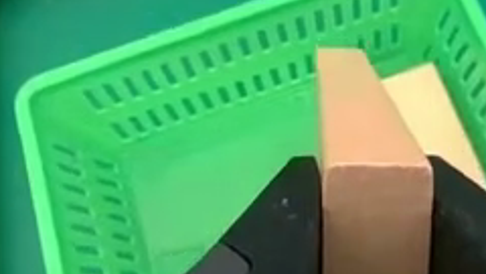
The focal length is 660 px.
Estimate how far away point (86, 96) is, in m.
0.237
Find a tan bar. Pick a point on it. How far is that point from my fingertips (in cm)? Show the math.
Where the fingertips would meet: at (367, 198), depth ≈ 11.0 cm
Tan bar: at (367, 199), depth ≈ 8.5 cm
Ahead = object depth − fingertip depth = 8.5 − 11.0 = -2.5 cm
Right of the fingertips ≈ -0.2 cm
Down from the fingertips ≈ -0.4 cm
Straight-line distance = √(ahead² + right² + down²) = √((-2.5)² + (-0.2)² + (-0.4)²) = 2.5 cm
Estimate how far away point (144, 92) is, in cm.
24.4
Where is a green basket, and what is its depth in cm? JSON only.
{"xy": [130, 120], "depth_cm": 25.2}
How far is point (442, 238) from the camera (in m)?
0.083
